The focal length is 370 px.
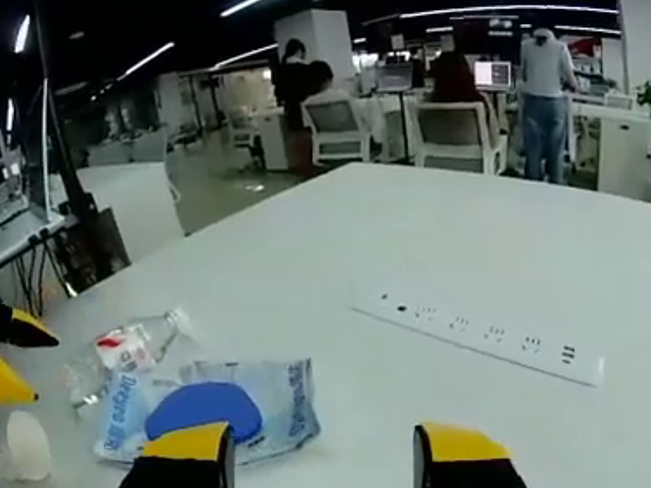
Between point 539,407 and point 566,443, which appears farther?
point 539,407

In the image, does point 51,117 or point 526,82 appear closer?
point 51,117

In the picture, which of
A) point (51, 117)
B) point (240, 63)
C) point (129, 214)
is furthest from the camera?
point (240, 63)

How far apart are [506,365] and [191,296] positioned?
16.76 inches

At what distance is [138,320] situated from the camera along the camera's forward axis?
0.37m

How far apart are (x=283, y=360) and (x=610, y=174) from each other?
2927 mm

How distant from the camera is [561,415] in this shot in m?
0.23

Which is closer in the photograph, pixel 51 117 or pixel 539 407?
pixel 539 407

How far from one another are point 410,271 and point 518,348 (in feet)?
0.64

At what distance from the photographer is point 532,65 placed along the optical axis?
201.7 cm

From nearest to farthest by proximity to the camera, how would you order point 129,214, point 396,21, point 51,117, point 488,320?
point 488,320 → point 51,117 → point 129,214 → point 396,21

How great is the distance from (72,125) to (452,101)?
490.4 cm

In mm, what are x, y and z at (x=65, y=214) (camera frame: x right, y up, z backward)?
(-541, 69, -623)

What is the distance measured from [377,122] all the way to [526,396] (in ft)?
11.63

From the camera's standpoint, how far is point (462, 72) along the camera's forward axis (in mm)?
1761

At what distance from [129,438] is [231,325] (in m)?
0.19

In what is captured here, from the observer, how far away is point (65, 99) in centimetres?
393.6

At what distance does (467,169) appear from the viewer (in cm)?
201.1

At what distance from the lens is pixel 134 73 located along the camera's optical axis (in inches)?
177.70

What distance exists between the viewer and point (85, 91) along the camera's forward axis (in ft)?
13.51

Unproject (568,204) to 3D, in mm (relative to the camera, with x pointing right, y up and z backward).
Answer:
(494, 87, -624)

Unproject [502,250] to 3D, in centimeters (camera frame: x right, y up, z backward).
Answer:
(26.2, -0.8, -49.8)

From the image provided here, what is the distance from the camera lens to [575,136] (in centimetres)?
225.1
